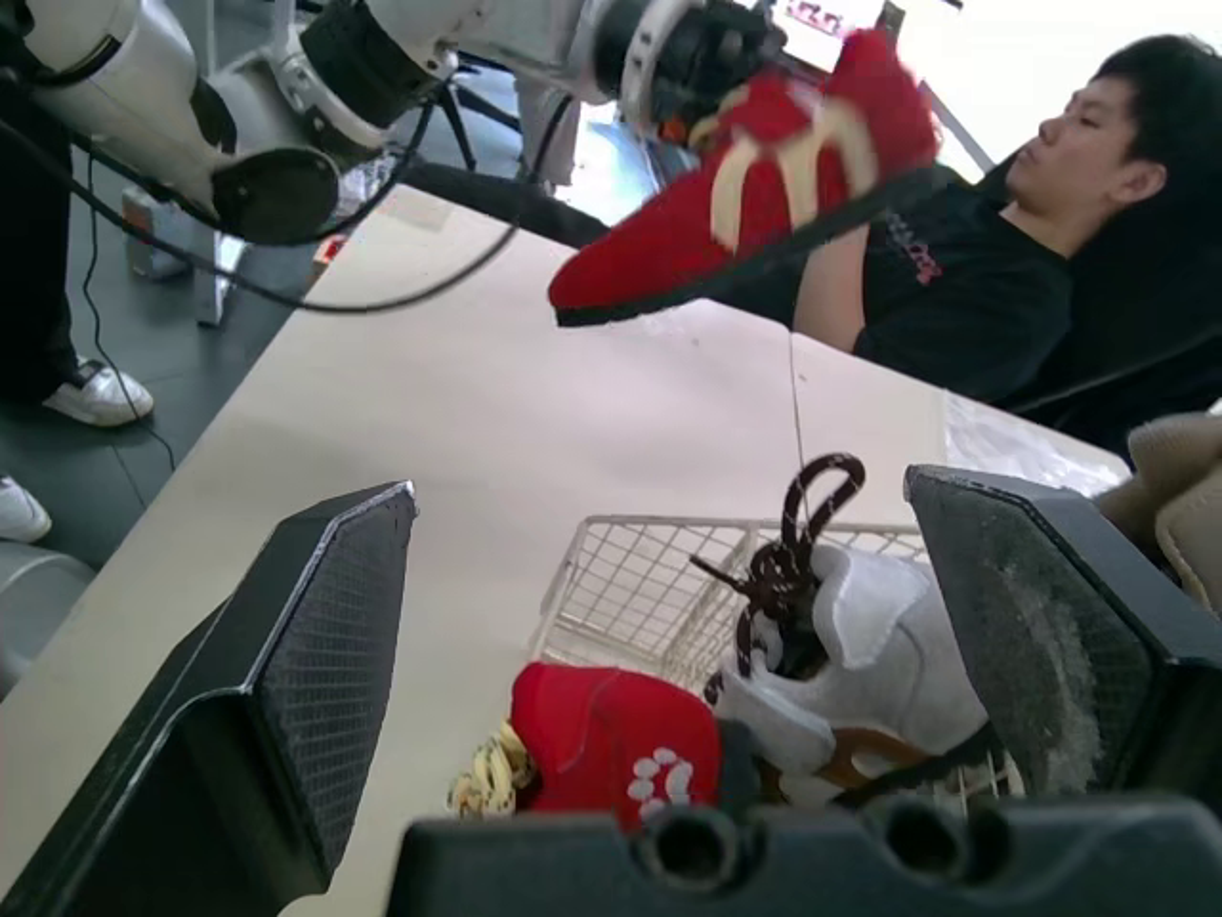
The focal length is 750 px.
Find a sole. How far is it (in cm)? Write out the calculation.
Pixel: (913, 186)
Edges: (580, 326), (944, 183)
Size in pixels = √((944 − 580)² + (326 − 183)²) = 391 px
True size ≈ 14.7 cm
Depth = focal length × true size / size in pixels = 750 × 14.7 / 391 = 28.2 cm
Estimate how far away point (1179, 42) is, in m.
0.832
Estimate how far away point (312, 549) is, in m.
0.076
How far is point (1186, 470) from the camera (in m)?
0.170
